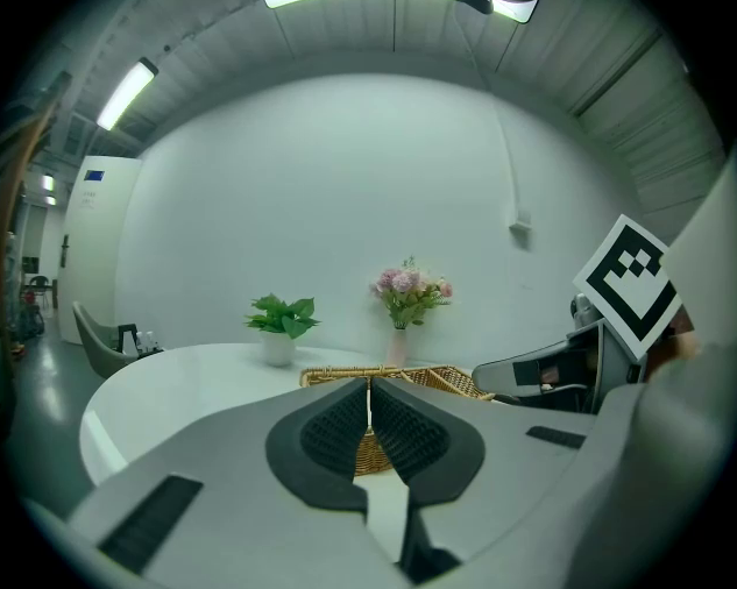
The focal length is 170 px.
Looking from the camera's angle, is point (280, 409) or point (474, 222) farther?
point (474, 222)

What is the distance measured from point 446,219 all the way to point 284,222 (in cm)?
61.4

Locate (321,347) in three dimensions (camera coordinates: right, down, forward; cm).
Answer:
(-17.0, 19.4, 61.9)

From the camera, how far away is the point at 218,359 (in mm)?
377

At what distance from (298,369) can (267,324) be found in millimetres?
148

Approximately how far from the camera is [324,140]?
0.609m

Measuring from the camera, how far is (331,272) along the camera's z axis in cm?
61.3

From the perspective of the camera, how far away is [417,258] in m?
0.594

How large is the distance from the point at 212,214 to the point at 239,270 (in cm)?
37.0

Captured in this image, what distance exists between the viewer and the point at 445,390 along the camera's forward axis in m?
0.286

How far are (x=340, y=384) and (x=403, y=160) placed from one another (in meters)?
0.780

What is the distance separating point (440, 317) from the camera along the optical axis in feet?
1.953

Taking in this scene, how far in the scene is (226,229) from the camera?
0.644m

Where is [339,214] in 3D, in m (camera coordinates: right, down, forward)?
(-0.107, -0.293, 0.607)

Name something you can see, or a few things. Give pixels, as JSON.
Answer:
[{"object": "basket", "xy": [398, 376]}]

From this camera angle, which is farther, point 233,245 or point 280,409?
point 233,245

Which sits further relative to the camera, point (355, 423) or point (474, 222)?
point (474, 222)

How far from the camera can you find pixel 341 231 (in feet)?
1.994
